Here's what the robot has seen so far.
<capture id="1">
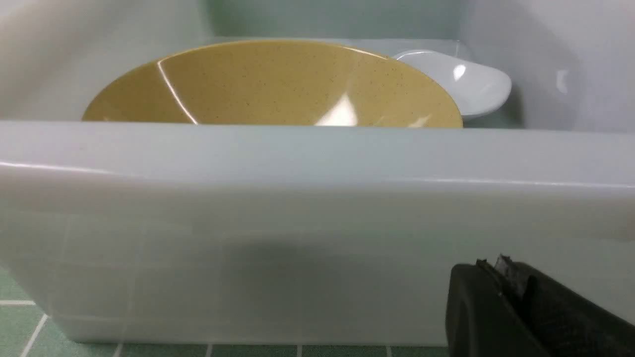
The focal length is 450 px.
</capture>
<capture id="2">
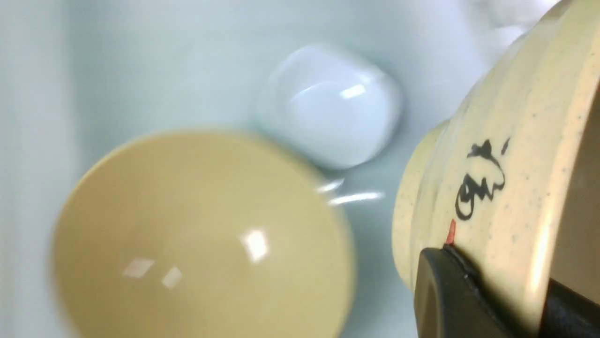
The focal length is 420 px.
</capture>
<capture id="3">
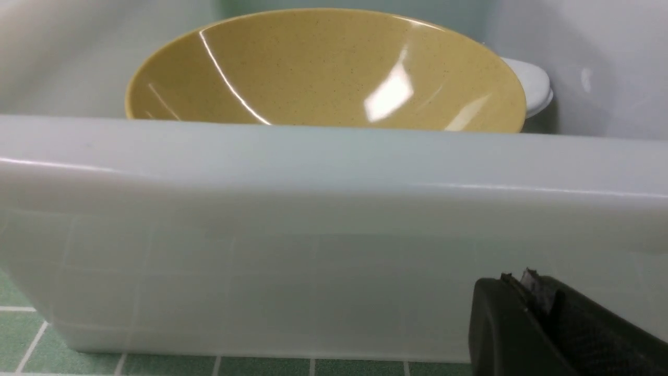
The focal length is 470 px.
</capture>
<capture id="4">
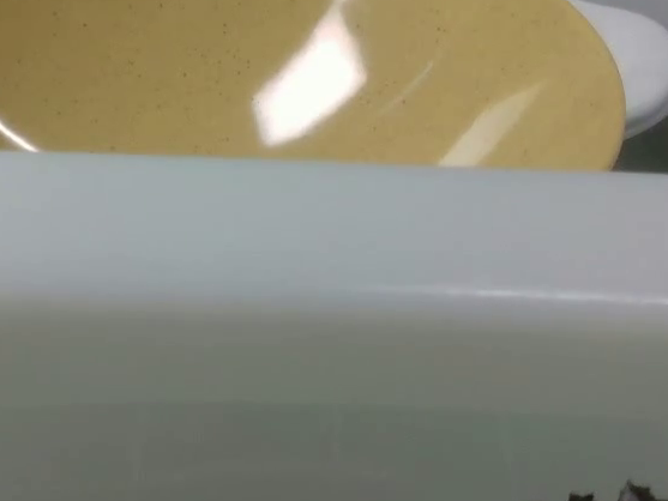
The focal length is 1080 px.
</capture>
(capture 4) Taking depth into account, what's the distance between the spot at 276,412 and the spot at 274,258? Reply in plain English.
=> roughly 28mm
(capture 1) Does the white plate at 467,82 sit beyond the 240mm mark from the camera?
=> yes
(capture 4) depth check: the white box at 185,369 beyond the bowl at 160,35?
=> no
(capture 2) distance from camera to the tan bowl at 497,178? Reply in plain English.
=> It's about 99mm away.
